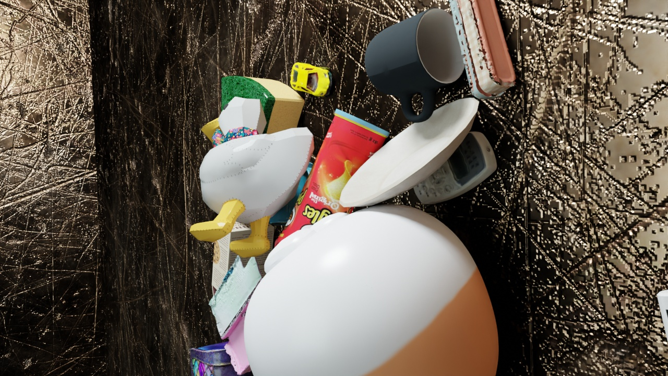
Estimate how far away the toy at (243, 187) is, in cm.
72.8
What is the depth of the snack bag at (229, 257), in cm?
97.1
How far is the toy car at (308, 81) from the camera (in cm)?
79.9
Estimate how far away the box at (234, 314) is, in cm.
85.8
